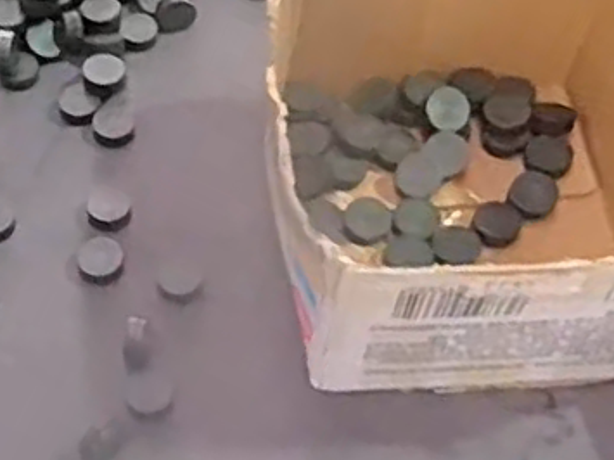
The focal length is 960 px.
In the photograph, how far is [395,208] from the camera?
725 mm

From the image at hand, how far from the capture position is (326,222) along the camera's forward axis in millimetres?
689

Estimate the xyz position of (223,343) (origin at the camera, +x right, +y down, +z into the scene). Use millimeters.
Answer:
(-57, 76, 640)

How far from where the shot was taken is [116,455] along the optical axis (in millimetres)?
574

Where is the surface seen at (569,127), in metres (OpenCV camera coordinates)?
(0.188, -0.074, 0.774)

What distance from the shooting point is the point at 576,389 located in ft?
2.198

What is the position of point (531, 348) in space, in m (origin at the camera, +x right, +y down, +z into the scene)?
(0.131, 0.073, 0.615)

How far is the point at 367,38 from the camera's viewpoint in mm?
754

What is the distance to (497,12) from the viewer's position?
74.8cm

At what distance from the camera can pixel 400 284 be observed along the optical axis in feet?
1.740

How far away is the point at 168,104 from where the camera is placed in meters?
0.766

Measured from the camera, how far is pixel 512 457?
2.091 feet
